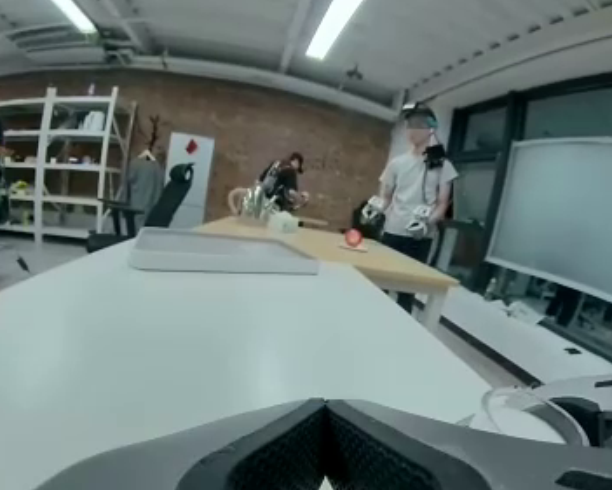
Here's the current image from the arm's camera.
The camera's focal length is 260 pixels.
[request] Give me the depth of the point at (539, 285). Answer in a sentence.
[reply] The camera sees the point at (539, 285) at a depth of 1.833 metres.
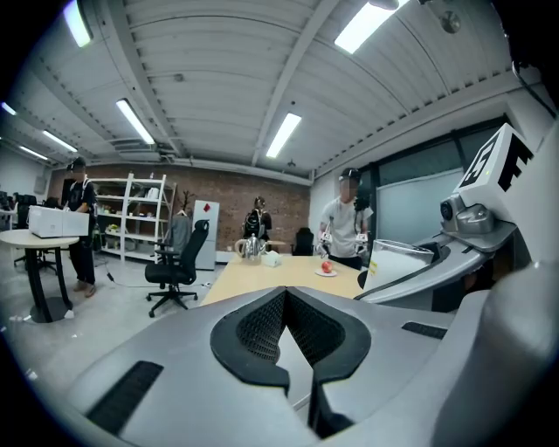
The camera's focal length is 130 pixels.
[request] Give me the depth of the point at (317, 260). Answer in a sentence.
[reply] The camera sees the point at (317, 260) at a depth of 1.284 metres.
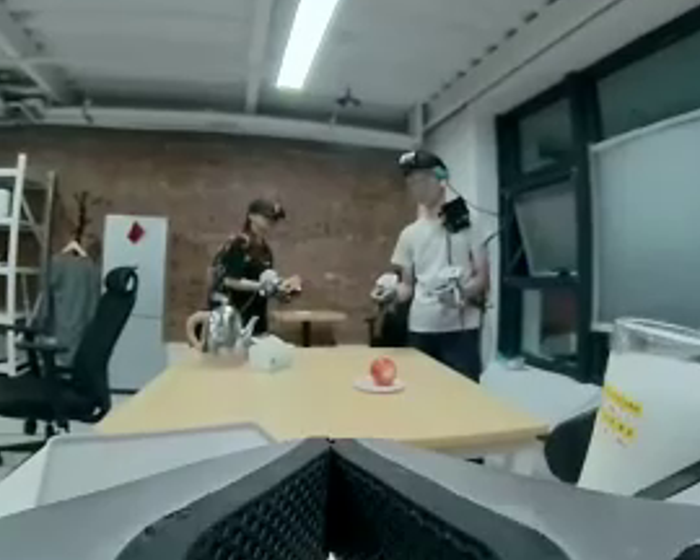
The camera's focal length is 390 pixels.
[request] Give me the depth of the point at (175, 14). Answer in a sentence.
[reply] The camera sees the point at (175, 14) at a depth of 2.171 metres.
